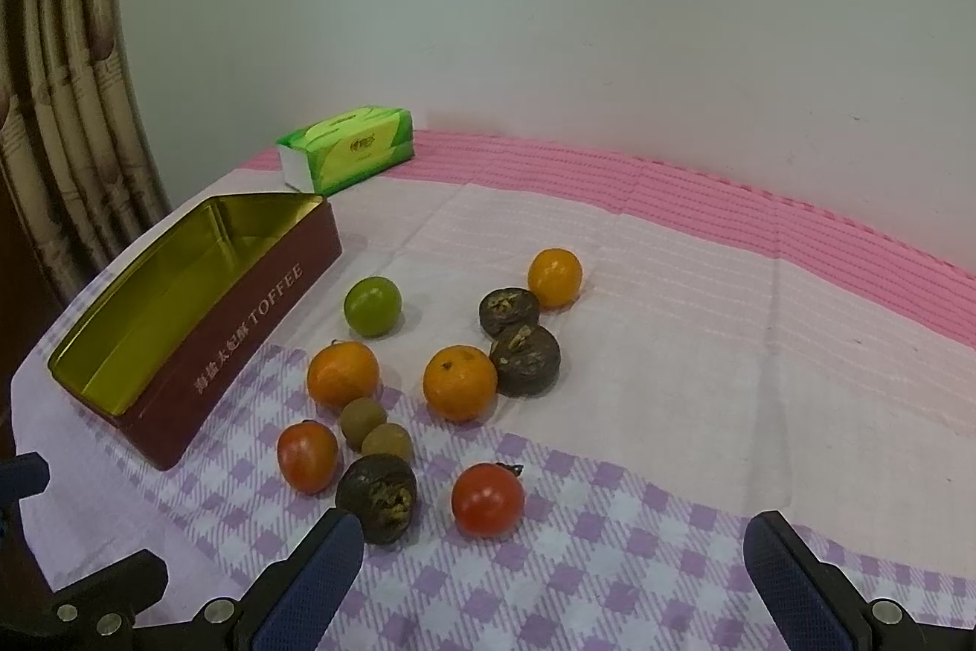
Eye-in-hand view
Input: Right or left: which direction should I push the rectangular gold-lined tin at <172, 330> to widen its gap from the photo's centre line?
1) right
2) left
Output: 2
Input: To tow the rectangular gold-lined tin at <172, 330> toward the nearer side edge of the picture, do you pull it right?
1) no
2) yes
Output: 1
